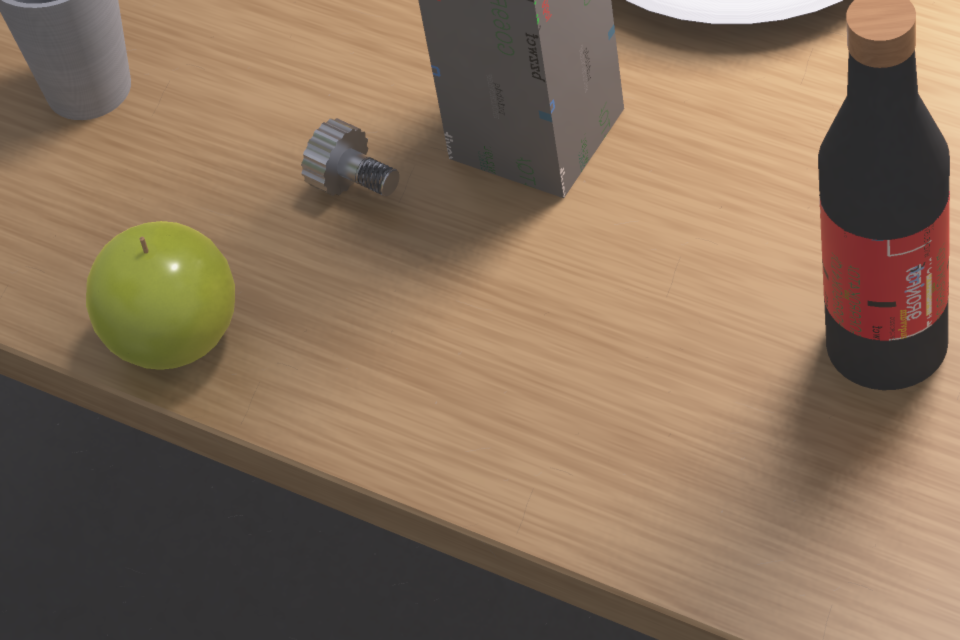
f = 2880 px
Can you tell how far the bolt at (344, 161) is from the camera?
The bolt at (344, 161) appears at a camera distance of 151cm.
Report the depth value at the spot at (741, 96).
The spot at (741, 96) has a depth from the camera of 154cm.
closer to camera: the spot at (868, 117) or the spot at (125, 416)?
Between the spot at (868, 117) and the spot at (125, 416), the one that comes first in depth is the spot at (868, 117).
what depth is the spot at (611, 289) at
From the look of it, the spot at (611, 289) is 147cm from the camera.
Let me know the depth of the spot at (602, 123).
Looking through the camera, the spot at (602, 123) is about 152cm away.
